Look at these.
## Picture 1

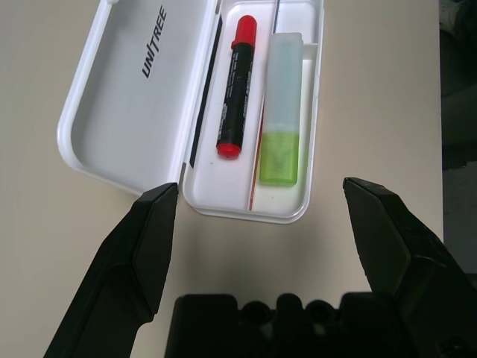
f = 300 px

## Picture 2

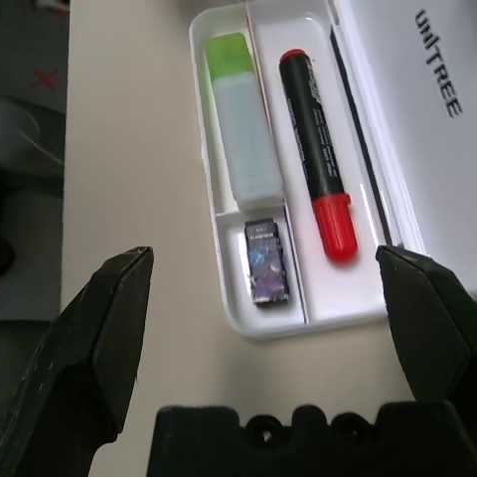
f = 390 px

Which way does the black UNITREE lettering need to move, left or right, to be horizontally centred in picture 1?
Right
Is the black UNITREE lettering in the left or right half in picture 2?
Right
